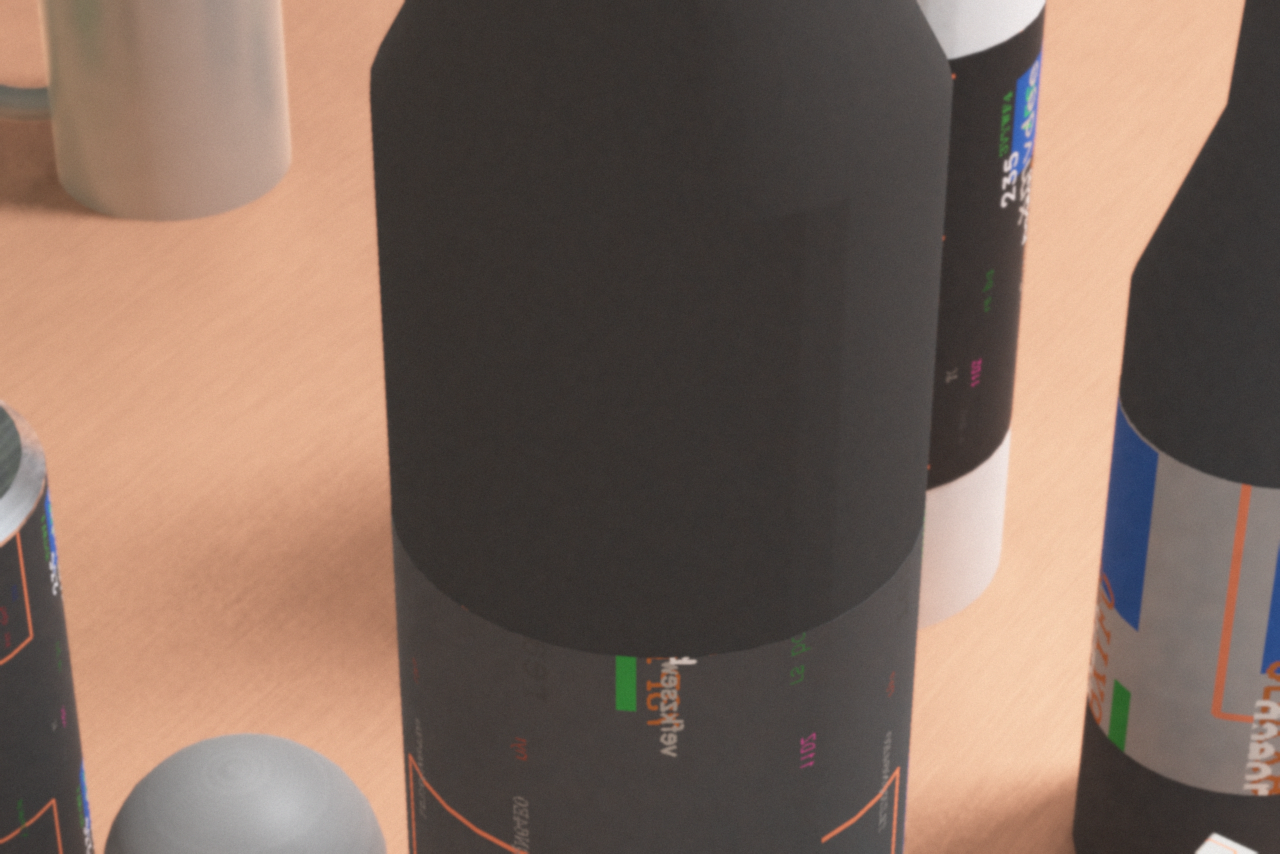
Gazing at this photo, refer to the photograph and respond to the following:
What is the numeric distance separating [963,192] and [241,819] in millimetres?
202

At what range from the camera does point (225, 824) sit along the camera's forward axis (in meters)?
0.618

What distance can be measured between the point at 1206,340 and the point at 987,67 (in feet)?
0.336

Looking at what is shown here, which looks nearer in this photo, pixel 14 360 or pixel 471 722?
pixel 471 722

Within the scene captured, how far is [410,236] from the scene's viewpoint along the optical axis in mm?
479

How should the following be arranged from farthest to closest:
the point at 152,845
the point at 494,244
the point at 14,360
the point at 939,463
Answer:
the point at 14,360, the point at 939,463, the point at 152,845, the point at 494,244

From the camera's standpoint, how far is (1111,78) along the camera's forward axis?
96.6 centimetres

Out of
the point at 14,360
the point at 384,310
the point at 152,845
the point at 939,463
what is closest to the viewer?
the point at 384,310

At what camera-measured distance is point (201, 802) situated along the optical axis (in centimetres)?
62.1

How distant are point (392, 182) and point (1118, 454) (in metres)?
0.203

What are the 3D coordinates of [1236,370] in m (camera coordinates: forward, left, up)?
(0.592, -0.109, 0.010)

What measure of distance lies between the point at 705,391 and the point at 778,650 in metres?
0.053

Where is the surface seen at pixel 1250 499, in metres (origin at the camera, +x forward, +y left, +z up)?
(0.606, -0.114, -0.014)

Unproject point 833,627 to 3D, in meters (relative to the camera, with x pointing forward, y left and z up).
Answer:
(0.508, -0.030, -0.031)

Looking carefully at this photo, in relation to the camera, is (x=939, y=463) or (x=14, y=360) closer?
(x=939, y=463)

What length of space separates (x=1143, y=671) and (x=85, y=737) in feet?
0.777

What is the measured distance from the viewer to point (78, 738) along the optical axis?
25.95 inches

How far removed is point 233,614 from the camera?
2.482ft

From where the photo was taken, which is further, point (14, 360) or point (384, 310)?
point (14, 360)

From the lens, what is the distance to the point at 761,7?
454 millimetres

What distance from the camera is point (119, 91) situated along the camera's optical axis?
876 millimetres

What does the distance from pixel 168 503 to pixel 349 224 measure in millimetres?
134

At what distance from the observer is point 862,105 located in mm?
464
